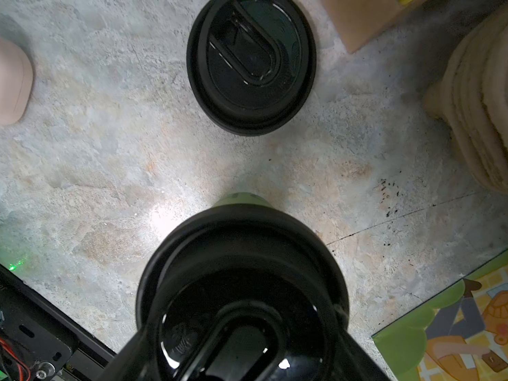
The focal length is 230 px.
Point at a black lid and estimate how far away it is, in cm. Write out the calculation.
Position in the image: (252, 56)
Edge pixels: (187, 67), (315, 67)
Apparent span = 315 - 187 = 128 px
True span ≈ 8.7 cm
Distance = focal length · true span / apparent span = 230 · 8.7 / 128 = 15.6 cm
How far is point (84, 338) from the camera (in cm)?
22.7
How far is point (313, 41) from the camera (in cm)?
15.4
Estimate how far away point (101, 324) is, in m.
0.22
